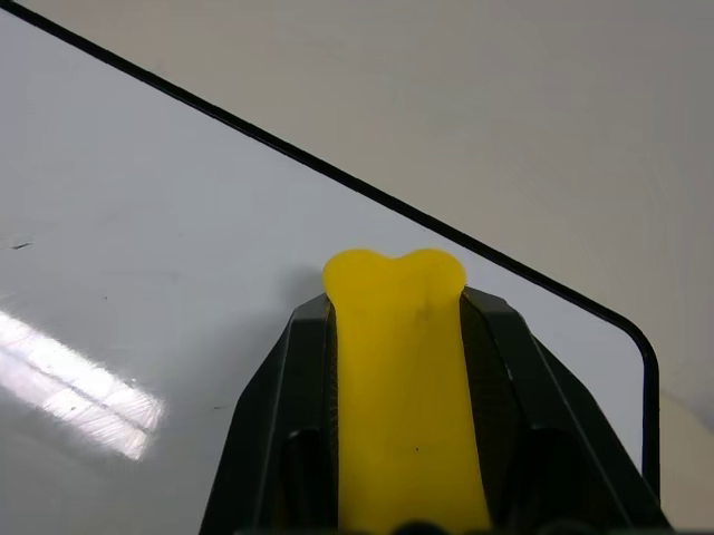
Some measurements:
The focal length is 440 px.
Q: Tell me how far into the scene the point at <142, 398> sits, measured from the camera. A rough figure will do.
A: Maybe 10 cm.
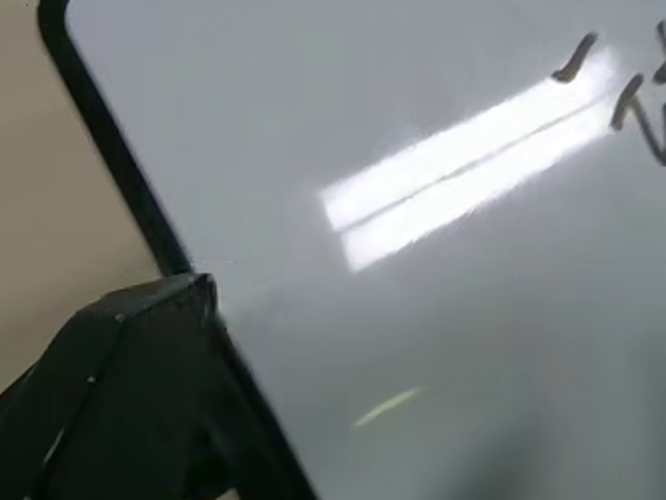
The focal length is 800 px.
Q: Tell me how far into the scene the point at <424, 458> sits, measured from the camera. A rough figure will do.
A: Maybe 14 cm.
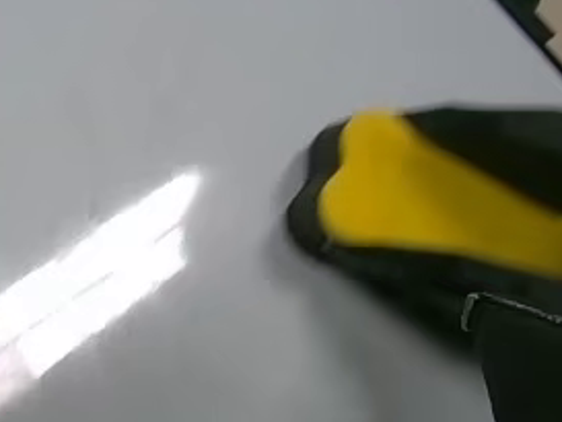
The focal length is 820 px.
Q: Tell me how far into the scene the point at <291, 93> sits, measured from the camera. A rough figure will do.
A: Maybe 23 cm.
